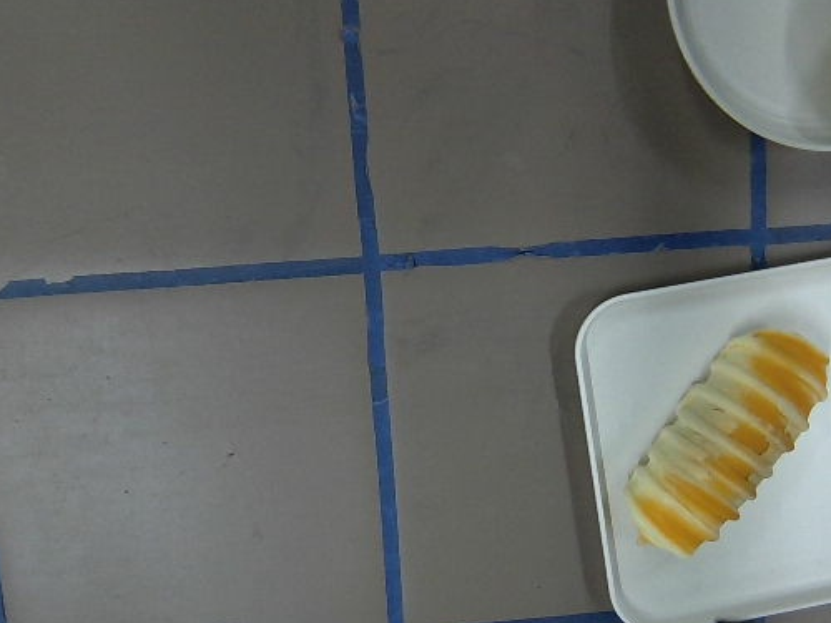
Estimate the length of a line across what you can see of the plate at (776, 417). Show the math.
Actual size ≈ 22.1 cm
Edges: (750, 274), (810, 605)
Apparent size = √((810 − 750)² + (605 − 274)²) = 336 px
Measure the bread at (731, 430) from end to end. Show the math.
Actual size ≈ 14.8 cm
Edges: (645, 541), (803, 339)
Apparent size = √((803 − 645)² + (541 − 339)²) = 256 px
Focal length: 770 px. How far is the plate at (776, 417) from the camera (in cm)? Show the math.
Distance from the camera = focal length × actual size ÷ apparent size = 770 × 22.1 ÷ 336 = 50.6 cm
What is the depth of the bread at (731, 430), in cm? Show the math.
Distance from the camera = focal length × actual size ÷ apparent size = 770 × 14.8 ÷ 256 = 44.5 cm
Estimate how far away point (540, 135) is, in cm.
45.4
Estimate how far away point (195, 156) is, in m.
0.445
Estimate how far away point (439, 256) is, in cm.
46.0
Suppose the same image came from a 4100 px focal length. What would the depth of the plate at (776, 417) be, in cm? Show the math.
Distance from the camera = focal length × actual size ÷ apparent size = 4100 × 22.1 ÷ 336 = 269.7 cm
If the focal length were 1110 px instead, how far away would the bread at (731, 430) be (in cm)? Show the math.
Distance from the camera = focal length × actual size ÷ apparent size = 1110 × 14.8 ÷ 256 = 64.2 cm
